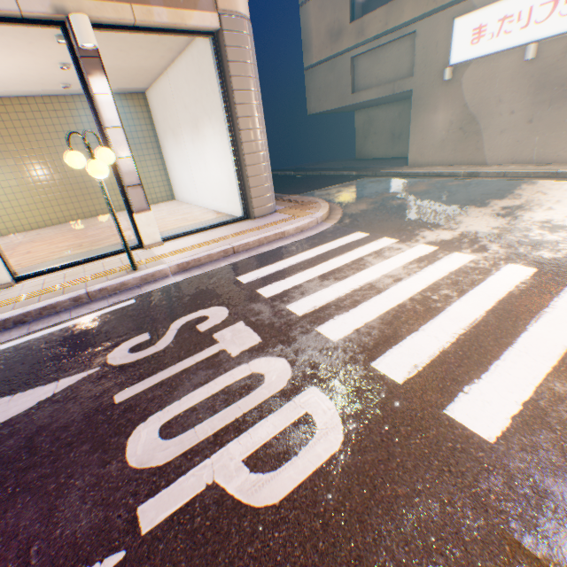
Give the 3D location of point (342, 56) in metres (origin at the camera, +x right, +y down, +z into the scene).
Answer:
(3.16, -12.20, 15.22)

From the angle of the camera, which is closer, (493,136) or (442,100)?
(493,136)

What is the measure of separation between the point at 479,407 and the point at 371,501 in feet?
3.82

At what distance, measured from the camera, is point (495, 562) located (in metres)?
1.45

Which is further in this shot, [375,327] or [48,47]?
[48,47]

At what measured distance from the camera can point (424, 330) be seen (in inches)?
124

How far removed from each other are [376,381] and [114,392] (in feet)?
8.54

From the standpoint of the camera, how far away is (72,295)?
15.6 feet

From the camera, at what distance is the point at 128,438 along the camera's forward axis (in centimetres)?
238

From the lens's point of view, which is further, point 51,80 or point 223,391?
point 51,80

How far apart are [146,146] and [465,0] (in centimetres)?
1356

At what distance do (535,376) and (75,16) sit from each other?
7971 mm

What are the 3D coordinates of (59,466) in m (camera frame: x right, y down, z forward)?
(-1.76, 1.44, 2.23)

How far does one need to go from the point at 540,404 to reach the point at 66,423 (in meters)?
4.01

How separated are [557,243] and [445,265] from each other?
6.68 feet

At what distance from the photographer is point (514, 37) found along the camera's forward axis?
955cm

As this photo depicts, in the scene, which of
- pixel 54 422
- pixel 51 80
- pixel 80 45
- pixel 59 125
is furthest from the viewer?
pixel 59 125

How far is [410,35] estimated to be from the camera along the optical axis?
1251 centimetres

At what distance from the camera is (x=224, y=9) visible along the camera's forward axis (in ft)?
20.1

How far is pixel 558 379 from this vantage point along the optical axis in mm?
2369

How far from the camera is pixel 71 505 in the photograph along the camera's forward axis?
6.42ft

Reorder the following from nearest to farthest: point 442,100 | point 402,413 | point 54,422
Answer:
point 402,413 → point 54,422 → point 442,100

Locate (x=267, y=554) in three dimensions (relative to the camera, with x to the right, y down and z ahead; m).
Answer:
(-0.09, 1.52, 1.59)
